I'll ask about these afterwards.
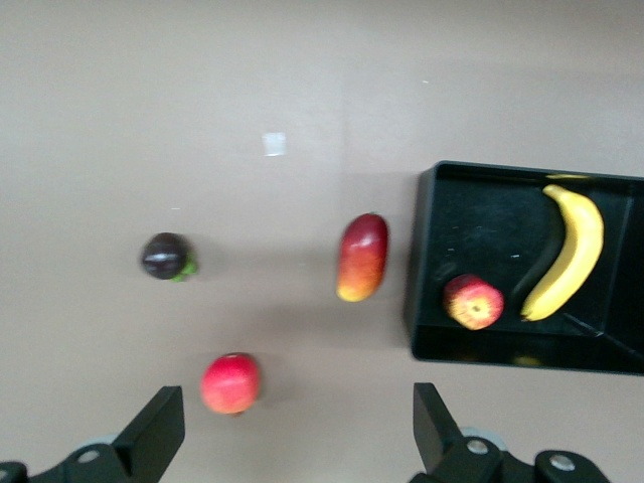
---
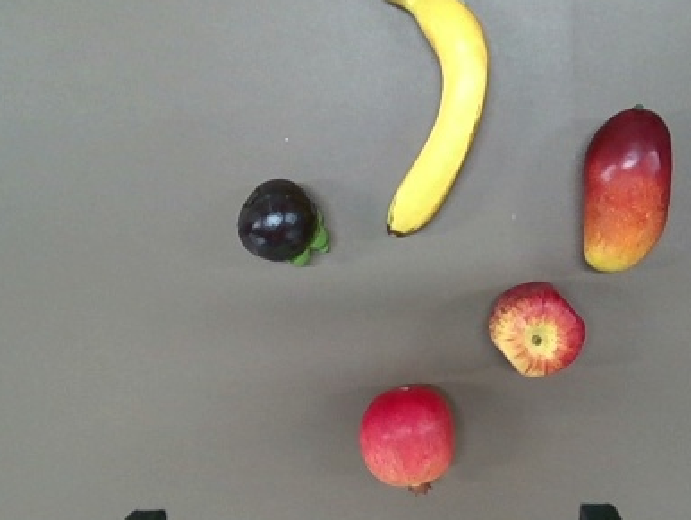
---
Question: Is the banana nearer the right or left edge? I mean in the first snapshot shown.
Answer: right

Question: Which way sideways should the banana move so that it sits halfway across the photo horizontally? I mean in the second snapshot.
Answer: left

